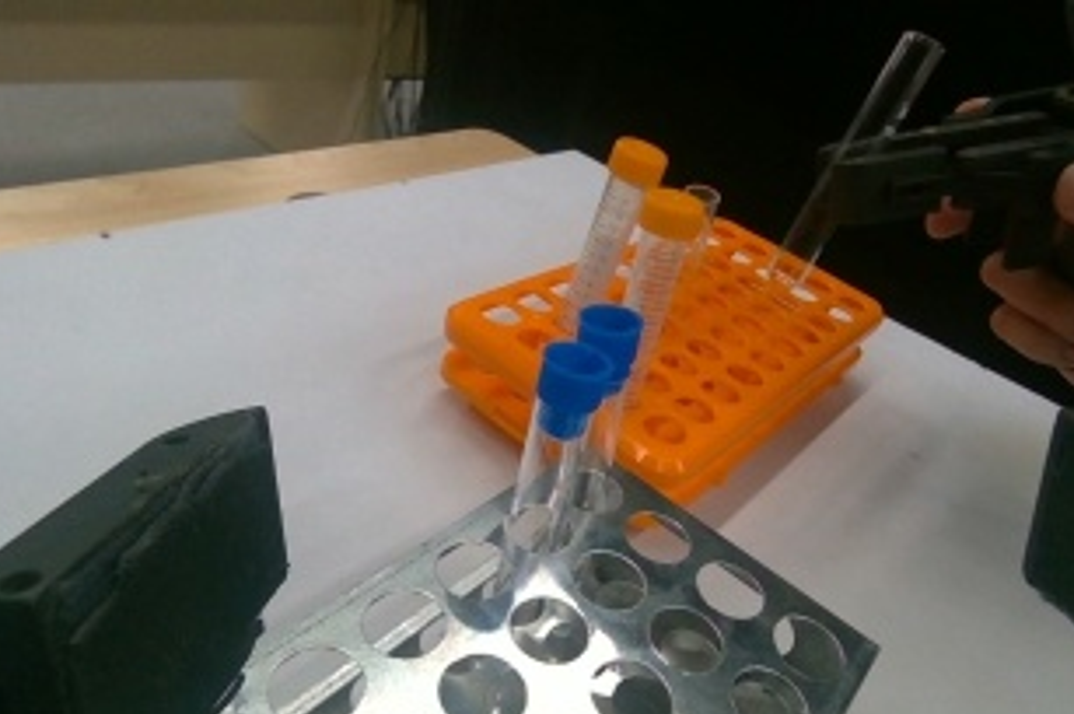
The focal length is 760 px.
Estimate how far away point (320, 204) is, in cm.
46.6
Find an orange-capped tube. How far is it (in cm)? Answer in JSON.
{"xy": [638, 162], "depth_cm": 28.1}
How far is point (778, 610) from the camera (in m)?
0.20
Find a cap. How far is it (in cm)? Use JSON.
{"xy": [575, 372], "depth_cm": 17.7}
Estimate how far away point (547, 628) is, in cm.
17.4
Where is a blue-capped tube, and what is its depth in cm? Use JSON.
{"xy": [540, 523], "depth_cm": 19.9}
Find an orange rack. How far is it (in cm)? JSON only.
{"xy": [760, 341], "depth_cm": 36.6}
